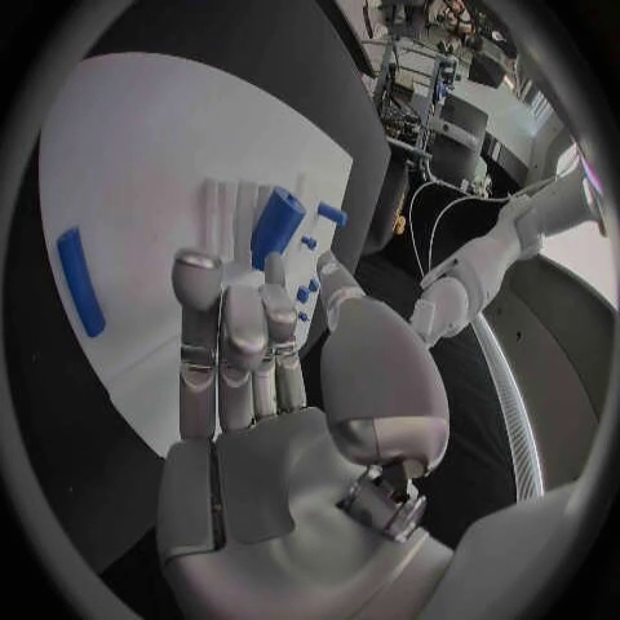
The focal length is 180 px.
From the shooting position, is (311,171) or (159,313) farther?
(311,171)

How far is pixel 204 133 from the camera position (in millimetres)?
81

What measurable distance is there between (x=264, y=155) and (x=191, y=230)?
8.1 centimetres

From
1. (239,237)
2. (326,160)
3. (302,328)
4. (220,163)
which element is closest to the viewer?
(220,163)

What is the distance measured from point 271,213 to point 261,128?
0.06 meters

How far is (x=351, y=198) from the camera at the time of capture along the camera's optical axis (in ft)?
1.19

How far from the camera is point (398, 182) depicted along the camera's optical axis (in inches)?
45.68

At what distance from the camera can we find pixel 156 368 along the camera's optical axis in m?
0.12

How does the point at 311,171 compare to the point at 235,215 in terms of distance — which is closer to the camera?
the point at 235,215

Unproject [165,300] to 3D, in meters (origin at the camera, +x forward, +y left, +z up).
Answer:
(0.108, 0.106, 0.006)

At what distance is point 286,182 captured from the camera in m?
0.17

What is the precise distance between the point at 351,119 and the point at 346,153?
5.0cm

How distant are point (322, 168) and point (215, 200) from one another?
16.1 cm

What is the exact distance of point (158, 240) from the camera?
8.7cm

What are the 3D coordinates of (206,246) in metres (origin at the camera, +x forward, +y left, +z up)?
(0.123, 0.080, 0.041)

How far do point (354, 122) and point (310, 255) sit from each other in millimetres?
212

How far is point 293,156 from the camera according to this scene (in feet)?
0.52

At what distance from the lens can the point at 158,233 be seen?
3.35 inches

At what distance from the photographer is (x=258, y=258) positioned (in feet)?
0.50

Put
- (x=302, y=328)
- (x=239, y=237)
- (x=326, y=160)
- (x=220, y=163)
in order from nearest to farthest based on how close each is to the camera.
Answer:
(x=220, y=163) < (x=239, y=237) < (x=326, y=160) < (x=302, y=328)

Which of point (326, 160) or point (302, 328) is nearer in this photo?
point (326, 160)

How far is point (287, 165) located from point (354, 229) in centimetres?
37.1

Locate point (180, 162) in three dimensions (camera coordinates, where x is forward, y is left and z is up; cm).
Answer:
(7.7, 7.9, 7.5)
